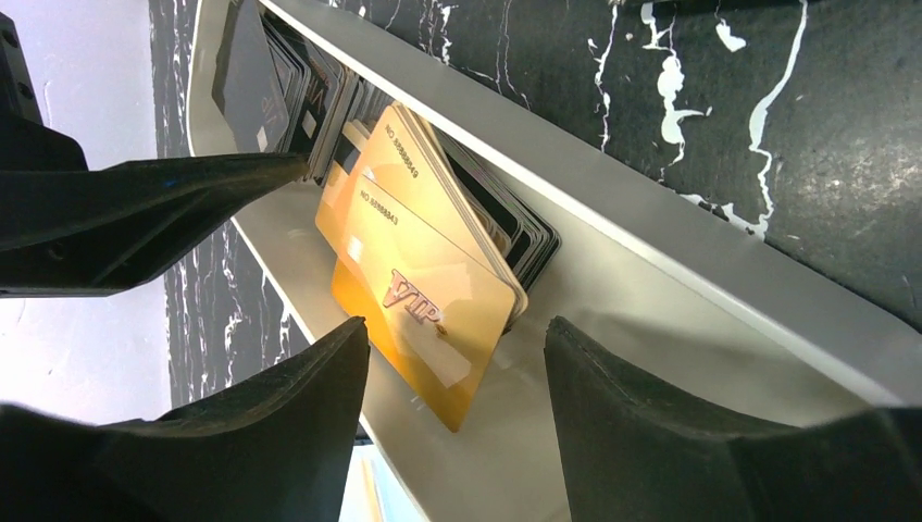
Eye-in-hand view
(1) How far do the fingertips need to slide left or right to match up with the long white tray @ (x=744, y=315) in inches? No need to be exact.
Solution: right 2 inches
